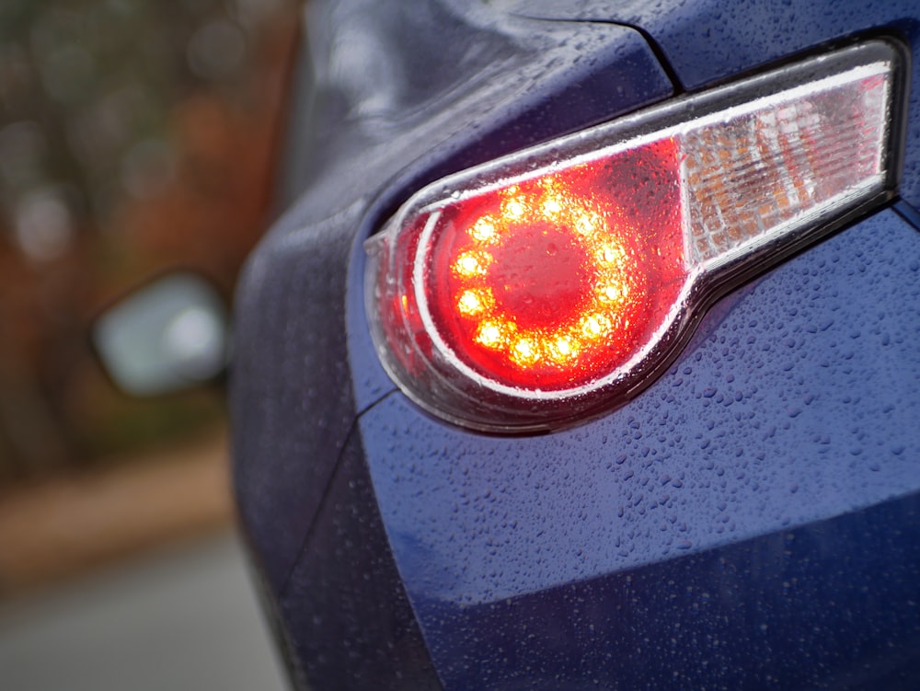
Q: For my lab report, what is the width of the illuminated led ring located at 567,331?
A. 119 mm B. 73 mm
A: A
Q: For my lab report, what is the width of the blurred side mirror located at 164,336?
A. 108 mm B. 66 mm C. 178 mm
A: C
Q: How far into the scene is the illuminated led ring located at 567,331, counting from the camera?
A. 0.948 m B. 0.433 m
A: A
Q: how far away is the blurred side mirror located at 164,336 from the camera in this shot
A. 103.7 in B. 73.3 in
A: B
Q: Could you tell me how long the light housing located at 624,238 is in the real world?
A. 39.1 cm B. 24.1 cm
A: A
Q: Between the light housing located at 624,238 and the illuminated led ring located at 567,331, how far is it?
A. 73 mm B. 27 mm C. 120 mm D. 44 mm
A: A
